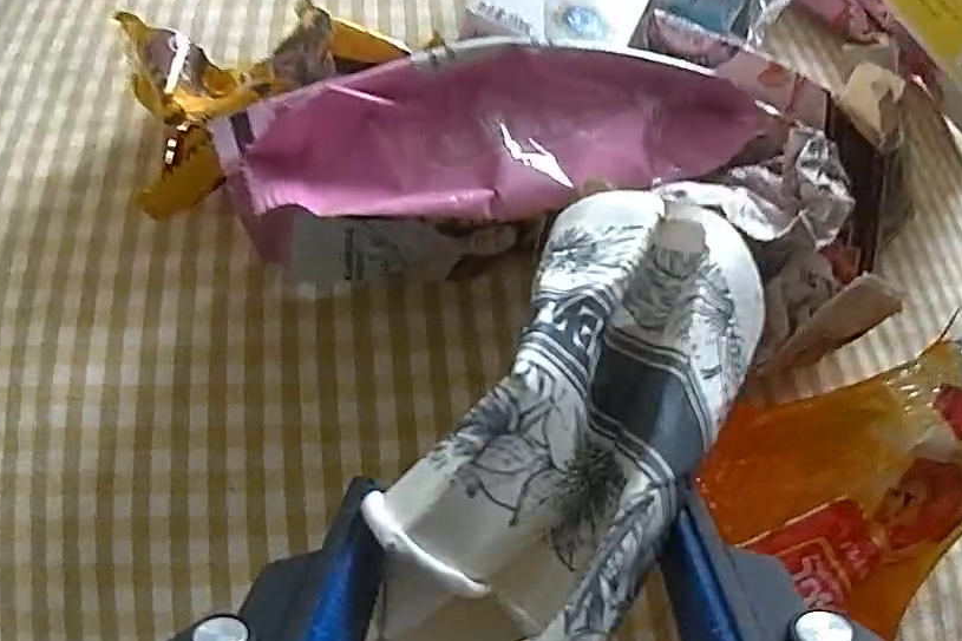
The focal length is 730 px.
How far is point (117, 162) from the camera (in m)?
0.206
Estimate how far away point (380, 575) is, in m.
0.098
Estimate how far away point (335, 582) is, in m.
0.088
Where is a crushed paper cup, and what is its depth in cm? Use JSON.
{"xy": [519, 538], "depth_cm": 9.7}
